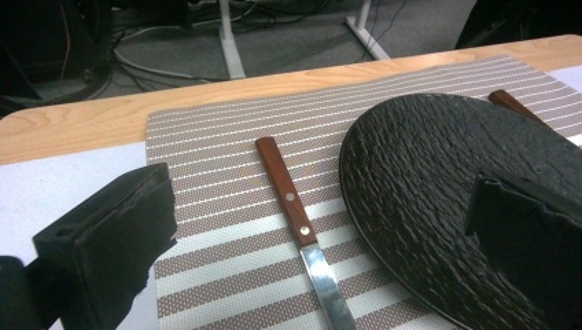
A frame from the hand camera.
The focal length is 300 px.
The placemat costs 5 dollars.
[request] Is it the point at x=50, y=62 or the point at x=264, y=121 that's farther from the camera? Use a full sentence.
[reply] Measured from the camera, the farther of the point at x=50, y=62 and the point at x=264, y=121 is the point at x=50, y=62.
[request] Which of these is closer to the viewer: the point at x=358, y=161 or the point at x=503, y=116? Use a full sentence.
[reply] Of the point at x=358, y=161 and the point at x=503, y=116, nearest the camera position is the point at x=358, y=161.
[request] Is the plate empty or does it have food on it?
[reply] The plate looks empty, with no food visible on it.
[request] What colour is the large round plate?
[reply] Black
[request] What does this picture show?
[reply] A gripper's dark fingers reach over a table set with a textured round plate and a wooden-handled knife on a striped placemat.
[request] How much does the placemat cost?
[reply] 5 dollars
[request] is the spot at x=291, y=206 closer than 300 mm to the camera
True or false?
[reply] true
